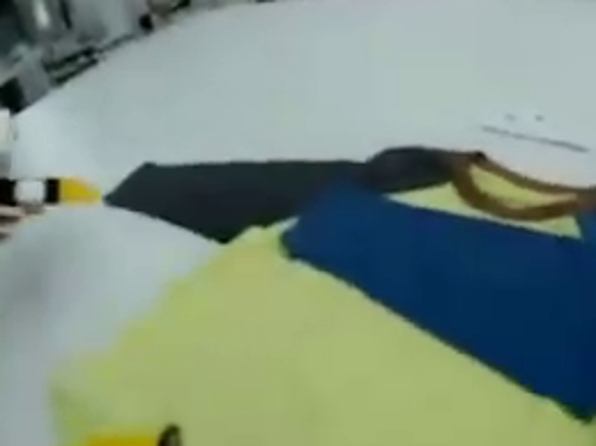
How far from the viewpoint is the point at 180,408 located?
1.034 feet

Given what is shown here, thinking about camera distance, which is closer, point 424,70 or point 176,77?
point 424,70

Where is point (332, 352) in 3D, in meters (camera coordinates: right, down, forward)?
(0.020, 0.085, 0.311)

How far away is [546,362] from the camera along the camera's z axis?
0.807 feet

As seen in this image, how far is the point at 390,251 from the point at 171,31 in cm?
164.8

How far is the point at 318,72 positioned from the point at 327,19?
40.4cm

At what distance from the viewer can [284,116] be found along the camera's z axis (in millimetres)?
664

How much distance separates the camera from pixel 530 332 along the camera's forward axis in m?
0.266

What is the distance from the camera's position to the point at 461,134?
48.9cm

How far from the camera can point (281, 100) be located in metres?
0.715

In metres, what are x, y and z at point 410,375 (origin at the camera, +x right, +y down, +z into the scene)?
(0.065, 0.093, 0.277)

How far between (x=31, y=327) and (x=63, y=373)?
0.106m

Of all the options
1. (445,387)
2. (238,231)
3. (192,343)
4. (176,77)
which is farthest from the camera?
(176,77)

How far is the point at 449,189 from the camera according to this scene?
0.408m

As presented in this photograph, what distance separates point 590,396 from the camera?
8.51 inches

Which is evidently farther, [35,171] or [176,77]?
[176,77]

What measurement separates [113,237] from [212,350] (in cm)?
25.4
